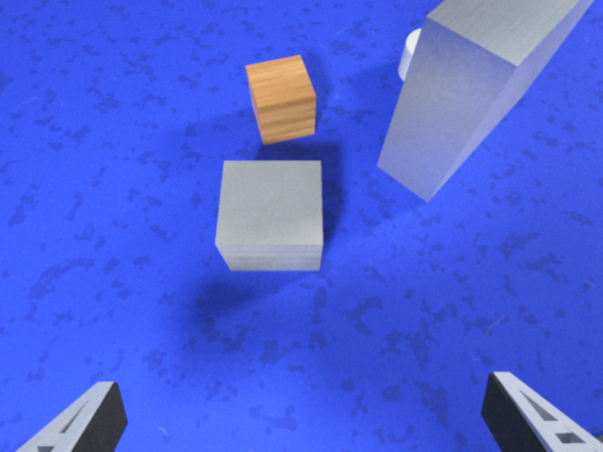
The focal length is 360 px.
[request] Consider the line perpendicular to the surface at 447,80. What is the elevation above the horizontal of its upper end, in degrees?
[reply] 0
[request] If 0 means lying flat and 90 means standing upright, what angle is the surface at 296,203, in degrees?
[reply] 0
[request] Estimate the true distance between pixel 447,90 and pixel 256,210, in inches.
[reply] 3.5
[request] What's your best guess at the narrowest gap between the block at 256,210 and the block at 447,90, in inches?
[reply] 1.6
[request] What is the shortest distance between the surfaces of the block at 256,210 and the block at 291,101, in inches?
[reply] 1.4
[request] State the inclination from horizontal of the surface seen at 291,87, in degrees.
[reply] 0
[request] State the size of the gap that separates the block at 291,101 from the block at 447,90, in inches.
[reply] 1.6
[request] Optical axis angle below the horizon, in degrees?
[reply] 65
